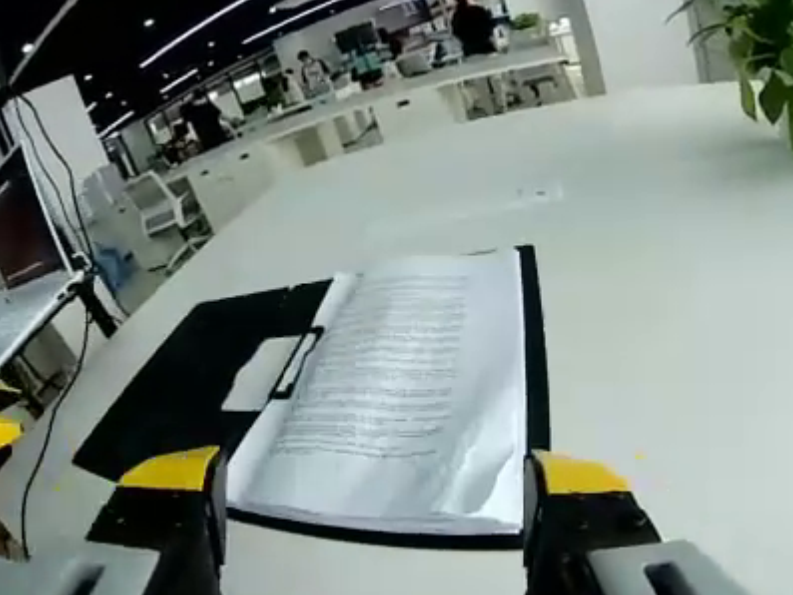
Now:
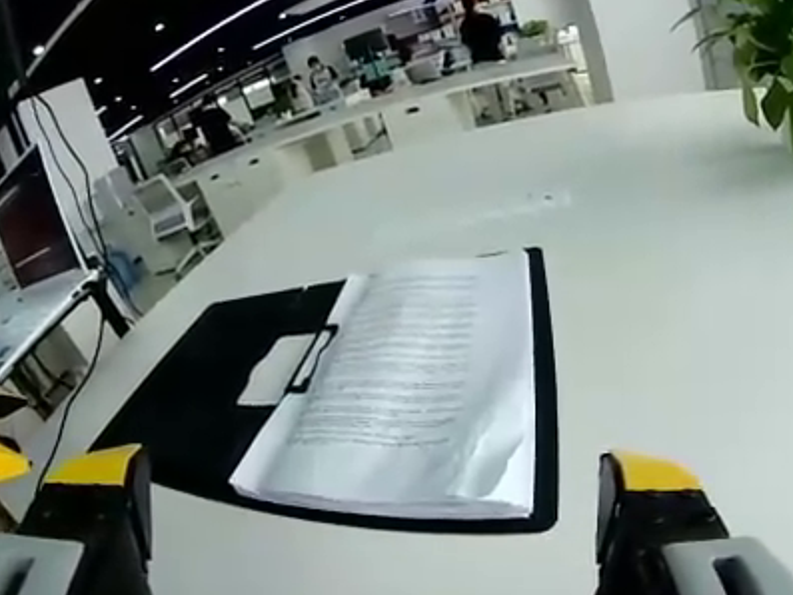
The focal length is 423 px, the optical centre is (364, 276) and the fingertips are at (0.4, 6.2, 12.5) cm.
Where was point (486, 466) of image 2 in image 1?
[475, 480]
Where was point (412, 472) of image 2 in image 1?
[398, 485]
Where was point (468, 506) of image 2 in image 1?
[455, 522]
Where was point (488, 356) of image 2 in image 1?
[477, 361]
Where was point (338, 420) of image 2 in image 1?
[322, 429]
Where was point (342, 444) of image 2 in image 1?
[326, 454]
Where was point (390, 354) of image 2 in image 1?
[377, 359]
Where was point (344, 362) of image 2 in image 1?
[329, 367]
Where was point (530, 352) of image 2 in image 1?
[521, 357]
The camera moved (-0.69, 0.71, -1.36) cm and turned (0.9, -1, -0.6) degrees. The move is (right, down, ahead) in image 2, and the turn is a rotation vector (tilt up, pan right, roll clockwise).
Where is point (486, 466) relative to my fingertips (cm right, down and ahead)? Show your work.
Match in image 1: (475, 480)
Lens distortion: too large to triangulate
Depth ≈ 22.1 cm
Right of the camera ≈ 7.1 cm
Down from the camera ≈ 11.1 cm
Offset = (right, down, depth) − fingertips = (7.1, 11.1, 22.1) − (0.4, 6.2, 12.5) = (6.7, 4.9, 9.6) cm
Between the fingers? no
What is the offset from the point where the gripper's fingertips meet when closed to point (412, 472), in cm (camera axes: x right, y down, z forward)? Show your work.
Match in image 1: (398, 485)
Lens distortion: too large to triangulate
Depth ≈ 24.2 cm
Right of the camera ≈ 3.0 cm
Down from the camera ≈ 12.2 cm
Offset = (right, down, depth) − fingertips = (3.0, 12.2, 24.2) − (0.4, 6.2, 12.5) = (2.6, 6.0, 11.7) cm
Between the fingers? no
